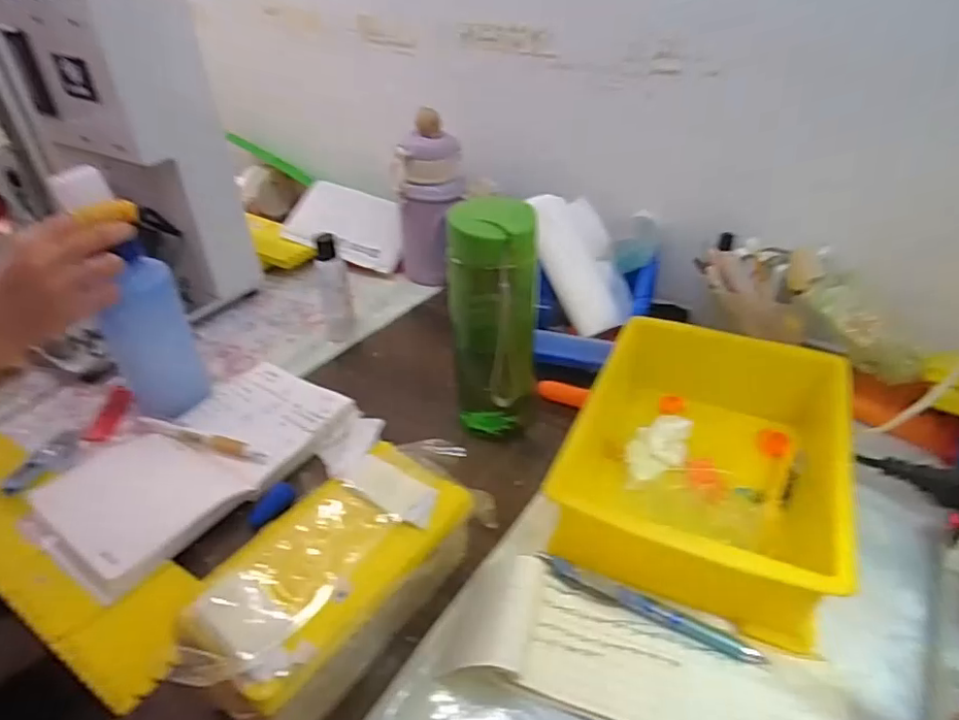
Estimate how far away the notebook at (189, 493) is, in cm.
51.2
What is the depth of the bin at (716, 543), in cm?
46.5
